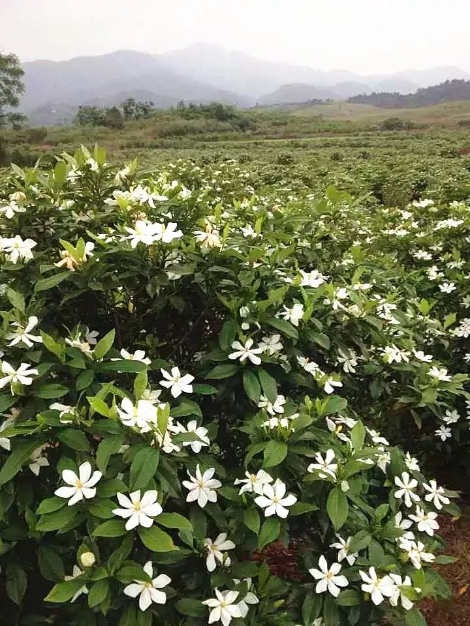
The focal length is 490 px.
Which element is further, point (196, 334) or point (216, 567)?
point (196, 334)

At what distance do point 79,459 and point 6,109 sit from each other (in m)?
47.9

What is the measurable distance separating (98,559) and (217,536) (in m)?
0.33

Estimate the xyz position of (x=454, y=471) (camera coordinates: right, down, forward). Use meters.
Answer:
(1.13, 0.81, 2.52)

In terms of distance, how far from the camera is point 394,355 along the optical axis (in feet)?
5.56

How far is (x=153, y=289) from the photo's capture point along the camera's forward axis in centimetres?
132

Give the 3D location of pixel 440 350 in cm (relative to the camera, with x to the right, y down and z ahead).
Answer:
(98, 18, 234)

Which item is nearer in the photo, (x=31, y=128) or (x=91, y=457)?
(x=91, y=457)

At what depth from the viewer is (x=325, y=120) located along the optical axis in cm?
5816

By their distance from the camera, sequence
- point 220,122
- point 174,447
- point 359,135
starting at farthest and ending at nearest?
1. point 220,122
2. point 359,135
3. point 174,447

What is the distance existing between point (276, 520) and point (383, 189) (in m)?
9.36

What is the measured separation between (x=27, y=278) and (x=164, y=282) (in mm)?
387

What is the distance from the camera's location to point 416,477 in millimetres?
1526

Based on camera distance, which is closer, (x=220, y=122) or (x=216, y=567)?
(x=216, y=567)

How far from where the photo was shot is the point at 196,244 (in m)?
1.47

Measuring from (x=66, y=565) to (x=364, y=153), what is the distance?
1996 centimetres

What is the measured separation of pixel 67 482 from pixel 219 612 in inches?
17.5

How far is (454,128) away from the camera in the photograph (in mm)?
38438

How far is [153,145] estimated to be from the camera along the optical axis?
110 feet

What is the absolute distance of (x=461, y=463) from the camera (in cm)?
243

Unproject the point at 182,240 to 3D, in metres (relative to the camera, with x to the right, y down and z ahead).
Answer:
(-0.16, -0.22, 1.47)

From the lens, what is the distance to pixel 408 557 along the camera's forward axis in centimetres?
123

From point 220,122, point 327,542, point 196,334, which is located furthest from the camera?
point 220,122
